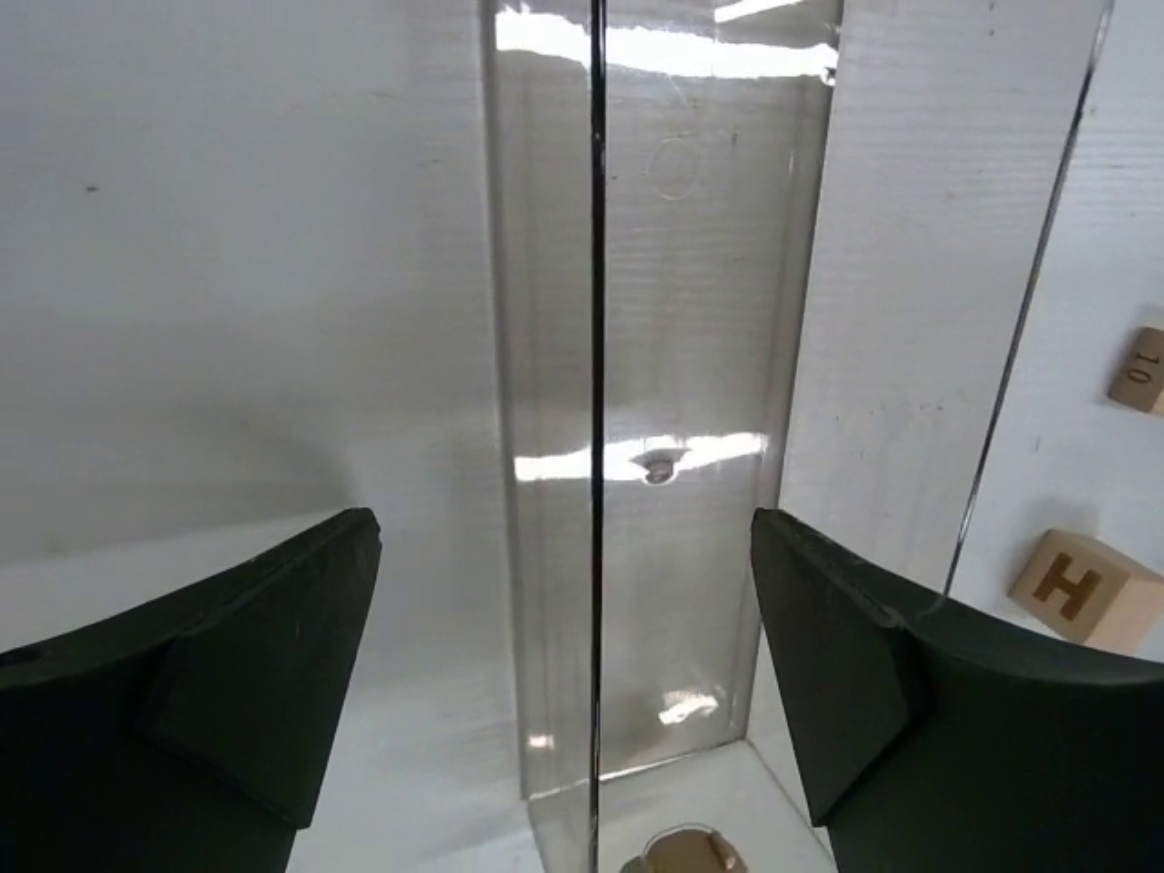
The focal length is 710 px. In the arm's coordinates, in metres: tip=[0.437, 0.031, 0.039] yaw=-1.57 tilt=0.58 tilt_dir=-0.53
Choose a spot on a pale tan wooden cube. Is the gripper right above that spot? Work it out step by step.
Pale tan wooden cube: at (1137, 386)
Going straight down, the gripper lands at: (532, 479)
Offset right in the image ~ 0.195 m
Offset up in the image ~ 0.004 m
Image right, in the arm's axes = (cos(yaw), sin(yaw)) = (cos(-1.57), sin(-1.57)) = (0.001, -1.000)
Image up, in the arm's axes = (-sin(yaw), cos(yaw)) = (1.000, 0.001)
Move = offset right * image right + offset up * image up = 0.195 * (0.001, -1.000) + 0.004 * (1.000, 0.001) = (0.004, -0.195) m
New position = tip + move = (0.437, 0.031) + (0.004, -0.195) = (0.441, -0.164) m
Distance to move = sqrt(0.004**2 + (-0.195)**2) = 0.195 m
Lined up (within 0.02 m)? 0.195 >= 0.02, so no
